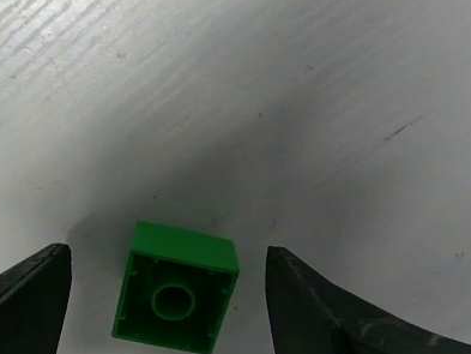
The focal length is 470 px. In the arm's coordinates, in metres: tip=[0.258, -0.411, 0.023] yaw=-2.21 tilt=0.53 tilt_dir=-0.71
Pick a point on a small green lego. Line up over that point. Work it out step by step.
Small green lego: pixel (182, 271)
Where the gripper would land: (165, 256)
Gap right in the picture ≈ 0.005 m
Gap up in the picture ≈ 0.000 m
Picture right, in the arm's axes = (cos(yaw), sin(yaw)) = (cos(-2.21), sin(-2.21)) = (-0.597, -0.803)
Picture up, in the arm's axes = (-sin(yaw), cos(yaw)) = (0.803, -0.597)
Move = gap right · picture right + gap up · picture up = 0.005 · (-0.597, -0.803) + 0.000 · (0.803, -0.597) = (-0.003, -0.004) m
New position = tip + move = (0.258, -0.411) + (-0.003, -0.004) = (0.255, -0.415) m
Length of the move = √((-0.003)² + (-0.004)²) = 0.005 m
Lined up to begin with (within 0.02 m)? 0.005 < 0.02, so yes
